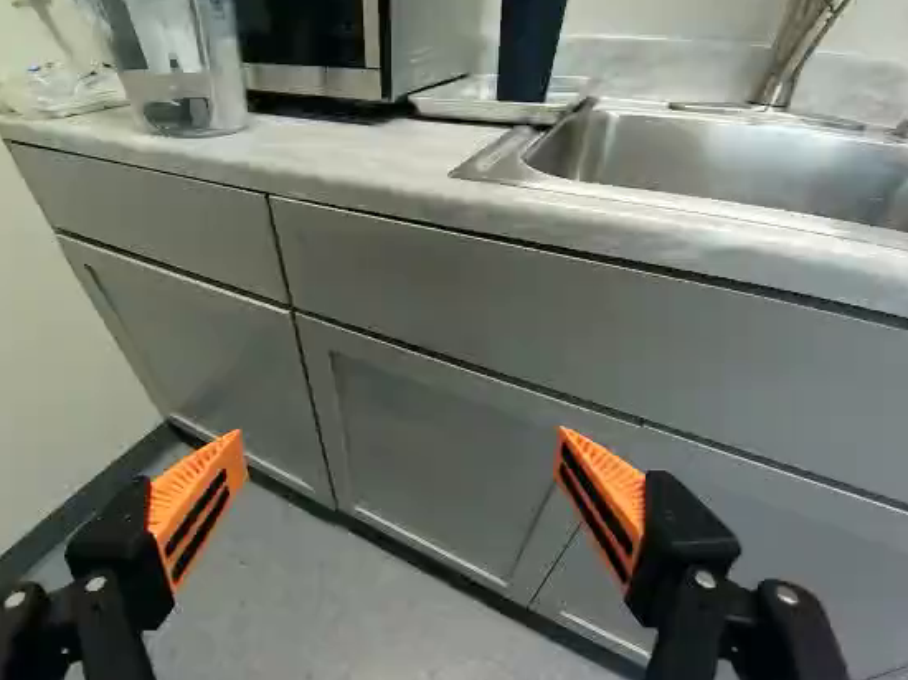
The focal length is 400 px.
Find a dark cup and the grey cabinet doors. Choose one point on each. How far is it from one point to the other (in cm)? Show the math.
Dark cup: pixel (534, 27), depth ≈ 50.7 cm
Grey cabinet doors: pixel (431, 438), depth ≈ 59.5 cm
Gap in the image plane ≈ 56.6 cm
Depth gap = 59.5 − 50.7 = 8.8 cm
Straight-line distance = √(gap in the image plane² + depth gap²) = √(56.6² + 8.8²) = 57.3 cm
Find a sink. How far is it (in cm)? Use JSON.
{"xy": [712, 157], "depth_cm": 60.3}
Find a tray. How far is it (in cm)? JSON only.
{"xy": [472, 101], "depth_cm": 53.2}
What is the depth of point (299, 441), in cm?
81.4
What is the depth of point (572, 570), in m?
0.642
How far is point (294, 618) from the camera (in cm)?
86.6
